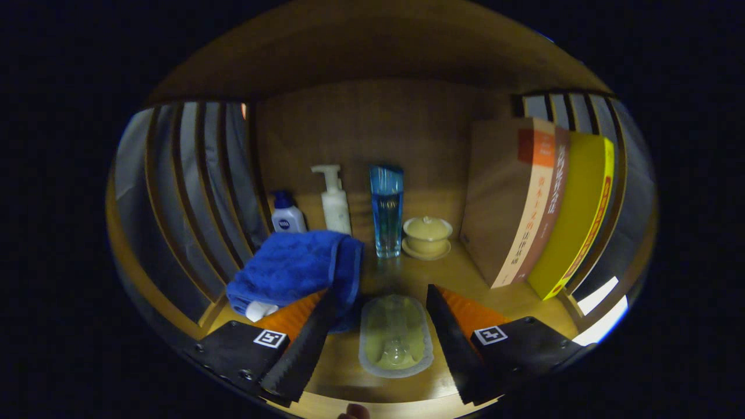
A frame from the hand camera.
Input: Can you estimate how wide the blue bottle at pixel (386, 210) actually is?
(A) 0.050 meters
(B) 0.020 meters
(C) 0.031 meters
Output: A
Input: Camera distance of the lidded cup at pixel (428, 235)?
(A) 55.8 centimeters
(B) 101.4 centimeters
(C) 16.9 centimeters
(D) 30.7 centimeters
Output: D
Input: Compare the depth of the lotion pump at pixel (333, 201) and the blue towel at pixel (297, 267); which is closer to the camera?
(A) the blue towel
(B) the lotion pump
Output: A
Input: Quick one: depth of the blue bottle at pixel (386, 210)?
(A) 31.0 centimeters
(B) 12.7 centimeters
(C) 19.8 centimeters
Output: A
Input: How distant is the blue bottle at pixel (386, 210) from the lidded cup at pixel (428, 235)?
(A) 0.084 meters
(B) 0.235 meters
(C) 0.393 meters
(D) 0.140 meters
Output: A
